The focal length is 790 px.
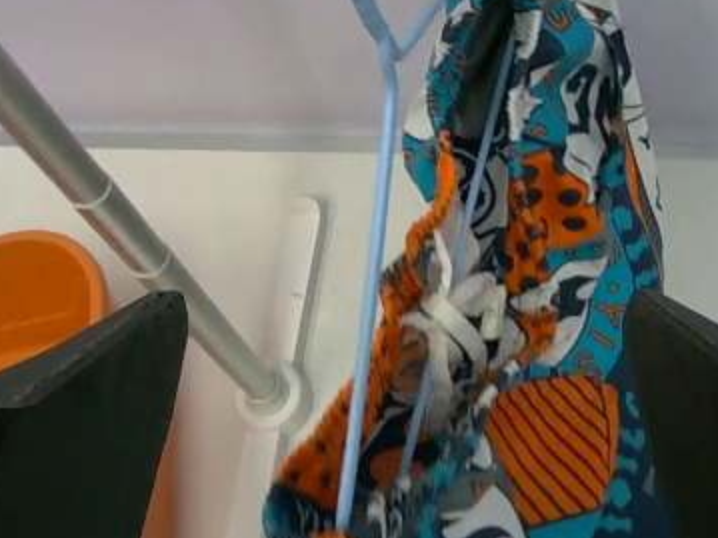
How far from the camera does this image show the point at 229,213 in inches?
29.41

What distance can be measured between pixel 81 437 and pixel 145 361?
2.5cm

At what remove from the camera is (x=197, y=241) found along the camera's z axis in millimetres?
740

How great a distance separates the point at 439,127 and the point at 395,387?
9.6 cm

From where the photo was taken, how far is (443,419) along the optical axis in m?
0.287

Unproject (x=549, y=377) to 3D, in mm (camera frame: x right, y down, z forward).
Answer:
(119, 67, 487)

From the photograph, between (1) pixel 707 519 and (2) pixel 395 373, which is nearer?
(1) pixel 707 519

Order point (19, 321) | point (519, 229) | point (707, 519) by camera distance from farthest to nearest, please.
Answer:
point (19, 321) → point (519, 229) → point (707, 519)

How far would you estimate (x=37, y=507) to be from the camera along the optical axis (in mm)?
97

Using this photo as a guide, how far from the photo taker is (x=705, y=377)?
0.109 meters

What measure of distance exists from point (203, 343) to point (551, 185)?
0.255 m

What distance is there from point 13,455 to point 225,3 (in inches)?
23.16

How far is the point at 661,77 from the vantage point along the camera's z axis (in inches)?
23.90

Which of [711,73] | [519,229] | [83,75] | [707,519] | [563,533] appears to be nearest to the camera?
[707,519]

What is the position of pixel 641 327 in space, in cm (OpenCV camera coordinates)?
(5.1, 1.0, 14.0)

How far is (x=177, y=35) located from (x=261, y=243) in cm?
19.7

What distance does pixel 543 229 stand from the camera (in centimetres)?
37.4

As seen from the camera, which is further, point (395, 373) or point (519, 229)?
point (519, 229)

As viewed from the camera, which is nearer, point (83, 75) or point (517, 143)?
point (517, 143)

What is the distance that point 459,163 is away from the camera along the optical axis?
1.002 feet

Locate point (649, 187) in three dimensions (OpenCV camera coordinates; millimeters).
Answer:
(198, -56, 519)

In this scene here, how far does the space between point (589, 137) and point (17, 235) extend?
15.94 inches

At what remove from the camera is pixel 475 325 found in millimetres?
306
